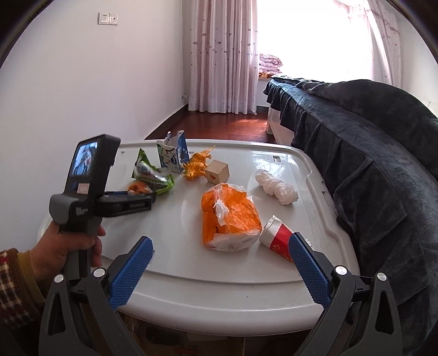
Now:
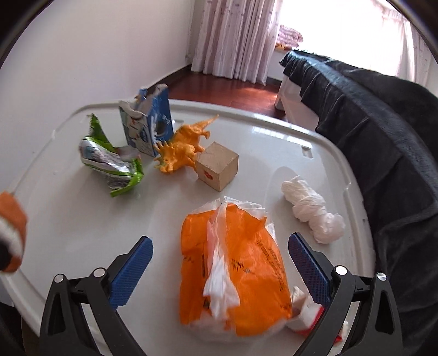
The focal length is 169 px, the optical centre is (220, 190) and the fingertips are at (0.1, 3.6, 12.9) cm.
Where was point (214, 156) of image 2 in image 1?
[214, 166]
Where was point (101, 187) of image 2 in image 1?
[149, 191]
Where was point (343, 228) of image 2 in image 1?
[295, 191]
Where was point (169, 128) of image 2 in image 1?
[186, 155]
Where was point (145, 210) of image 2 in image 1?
[178, 200]
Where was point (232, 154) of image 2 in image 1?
[224, 164]
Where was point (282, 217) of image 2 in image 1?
[259, 195]
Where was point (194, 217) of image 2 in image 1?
[207, 193]
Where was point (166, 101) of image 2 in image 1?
[184, 139]
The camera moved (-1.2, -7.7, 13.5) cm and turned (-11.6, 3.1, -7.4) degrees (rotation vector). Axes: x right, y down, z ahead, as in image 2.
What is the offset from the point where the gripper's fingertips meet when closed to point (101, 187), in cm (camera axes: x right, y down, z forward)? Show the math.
Match in image 1: (149, 191)
Lens distortion: significant, but it mostly cancels in the depth
Corrected for the turn = (149, 191) rotated by (11.6, -3.1, 7.4) degrees = (139, 146)
Shift in y = 146 - 187 = -41 px
Pixels from centre = 146 - 190 = -44 px
Depth = (focal length × move down - pixels from centre × move ahead) / shift = (169 × (-7.7) - (-44) × 13.5) / (-41) = (-1301.3 - (-594)) / (-41) = -707.3 / (-41) = 17.3 cm
Right of the camera ≈ -14.9 cm
Down from the camera ≈ -0.4 cm
From the fingertips = (right, down, depth) - fingertips = (-14.9, -0.4, 17.3) - (0.1, 3.6, 12.9) = (-15.0, -4.0, 4.4) cm
Between the fingers? no
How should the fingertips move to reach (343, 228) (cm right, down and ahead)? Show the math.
Match in image 1: (295, 191)
Lens distortion: too large to triangulate
Depth by eye ≈ 14.0 cm
Right of the camera ≈ 12.9 cm
Down from the camera ≈ 4.0 cm
From the fingertips = (right, down, depth) - fingertips = (12.9, 4.0, 14.0) - (0.1, 3.6, 12.9) = (12.8, 0.4, 1.1) cm
Between the fingers? no
